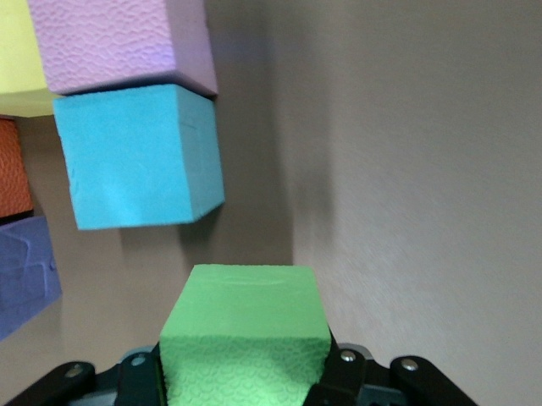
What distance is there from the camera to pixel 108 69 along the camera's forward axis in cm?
13.6

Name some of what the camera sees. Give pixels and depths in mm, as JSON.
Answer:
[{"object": "blue block", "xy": [140, 156], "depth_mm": 145}, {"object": "green block", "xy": [246, 326], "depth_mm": 119}]

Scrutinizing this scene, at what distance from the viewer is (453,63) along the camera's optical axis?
18.2cm

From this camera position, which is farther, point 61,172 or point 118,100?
point 61,172

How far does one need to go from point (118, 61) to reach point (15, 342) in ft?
0.75

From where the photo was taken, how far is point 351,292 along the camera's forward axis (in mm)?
208

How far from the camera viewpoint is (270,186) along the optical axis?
7.95 inches

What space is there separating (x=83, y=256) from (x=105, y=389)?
5.64 inches

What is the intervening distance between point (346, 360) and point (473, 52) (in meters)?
0.18

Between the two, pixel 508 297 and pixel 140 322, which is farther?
pixel 140 322

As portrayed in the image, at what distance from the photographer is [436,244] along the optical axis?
0.20 m

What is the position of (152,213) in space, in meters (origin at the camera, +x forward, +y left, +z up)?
(0.149, 0.055, -0.004)

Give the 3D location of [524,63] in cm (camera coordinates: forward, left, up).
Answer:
(17.8, -13.8, 7.7)

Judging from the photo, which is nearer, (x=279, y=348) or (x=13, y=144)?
(x=279, y=348)

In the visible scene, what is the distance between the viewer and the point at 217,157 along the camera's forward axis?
0.20 meters

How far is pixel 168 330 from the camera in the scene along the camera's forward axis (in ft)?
0.38

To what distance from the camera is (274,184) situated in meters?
0.20
